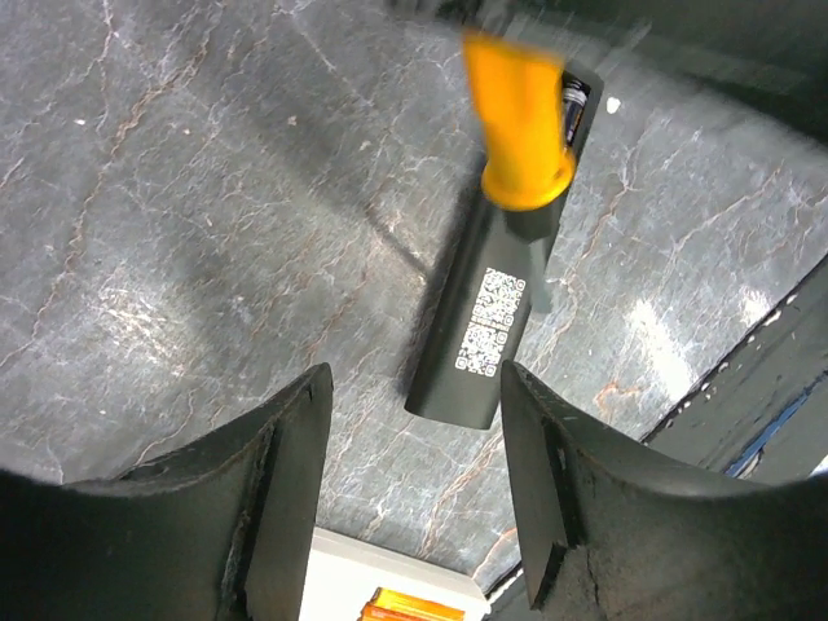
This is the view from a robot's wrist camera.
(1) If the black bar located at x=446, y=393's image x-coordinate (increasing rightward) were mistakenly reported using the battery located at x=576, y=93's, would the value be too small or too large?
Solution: too large
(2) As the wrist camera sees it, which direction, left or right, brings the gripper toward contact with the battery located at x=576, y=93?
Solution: right
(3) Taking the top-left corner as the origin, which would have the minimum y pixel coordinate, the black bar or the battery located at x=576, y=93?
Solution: the battery
